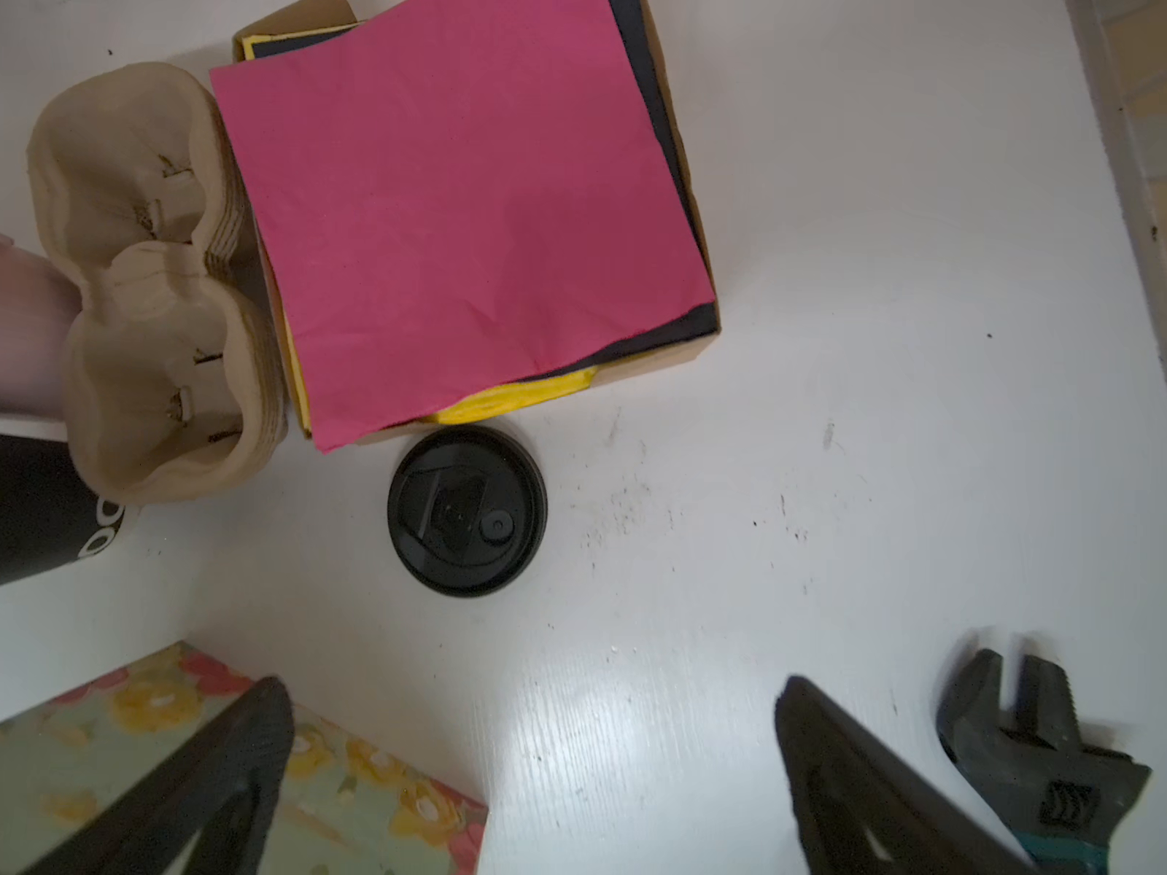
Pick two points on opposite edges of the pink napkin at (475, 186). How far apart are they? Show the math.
True size ≈ 19.8 cm
Edges: (271, 259), (651, 124)
Apparent size = √((651 - 271)² + (259 - 124)²) = 403 px
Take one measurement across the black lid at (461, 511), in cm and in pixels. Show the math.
True size ≈ 8.5 cm
Edges: (387, 511), (546, 511)
Apparent size = 546 - 387 = 159 px
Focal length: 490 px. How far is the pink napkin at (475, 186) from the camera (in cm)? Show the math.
Depth = focal length · true size / apparent size = 490 · 19.8 / 403 = 24.1 cm
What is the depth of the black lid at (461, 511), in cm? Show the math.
Depth = focal length · true size / apparent size = 490 · 8.5 / 159 = 26.2 cm
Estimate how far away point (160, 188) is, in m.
0.294
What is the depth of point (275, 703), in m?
0.086
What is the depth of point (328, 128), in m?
0.249
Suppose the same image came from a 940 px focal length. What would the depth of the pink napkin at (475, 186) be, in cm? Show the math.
Depth = focal length · true size / apparent size = 940 · 19.8 / 403 = 46.2 cm
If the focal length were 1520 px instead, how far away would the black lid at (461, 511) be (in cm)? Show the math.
Depth = focal length · true size / apparent size = 1520 · 8.5 / 159 = 81.3 cm
